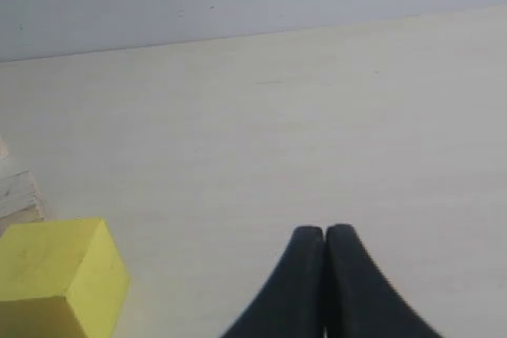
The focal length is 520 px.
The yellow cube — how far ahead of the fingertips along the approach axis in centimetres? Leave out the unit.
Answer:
13
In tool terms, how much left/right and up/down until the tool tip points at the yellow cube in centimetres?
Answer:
left 14 / down 10
